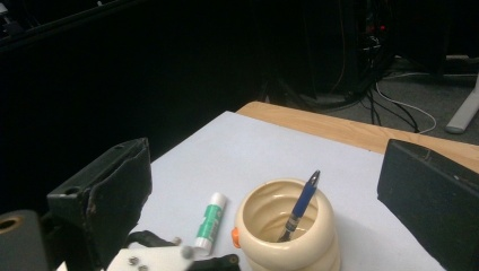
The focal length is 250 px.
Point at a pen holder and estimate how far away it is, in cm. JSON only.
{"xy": [310, 252], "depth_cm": 21.5}
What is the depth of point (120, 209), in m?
0.071
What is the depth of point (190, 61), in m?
1.259
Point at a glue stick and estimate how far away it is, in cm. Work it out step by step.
Location: (214, 213)
Endpoints: (200, 254), (219, 193)
Span in the image = √((219 − 200)² + (254 − 193)²) = 64 px
Actual span ≈ 9.6 cm
Distance from the camera = focal length × actual span / span in the image = 250 × 9.6 / 64 = 37.5 cm
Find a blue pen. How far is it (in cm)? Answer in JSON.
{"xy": [312, 184], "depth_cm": 25.0}
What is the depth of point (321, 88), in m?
1.720
